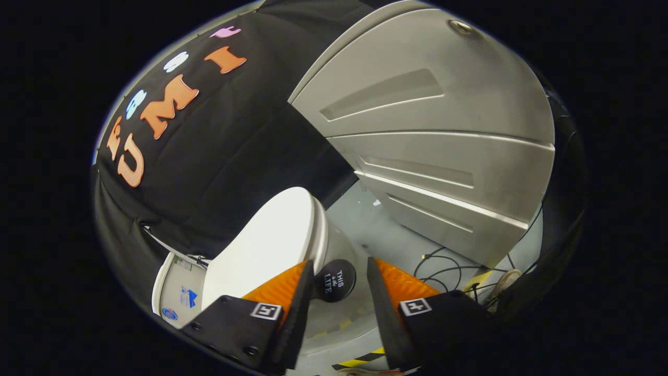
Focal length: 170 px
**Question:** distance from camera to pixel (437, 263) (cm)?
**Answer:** 34.0

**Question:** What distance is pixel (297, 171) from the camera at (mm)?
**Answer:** 1006

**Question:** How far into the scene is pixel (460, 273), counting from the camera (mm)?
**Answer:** 277

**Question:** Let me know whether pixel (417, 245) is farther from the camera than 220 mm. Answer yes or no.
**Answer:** yes

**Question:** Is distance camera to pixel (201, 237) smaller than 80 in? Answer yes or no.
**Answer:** yes

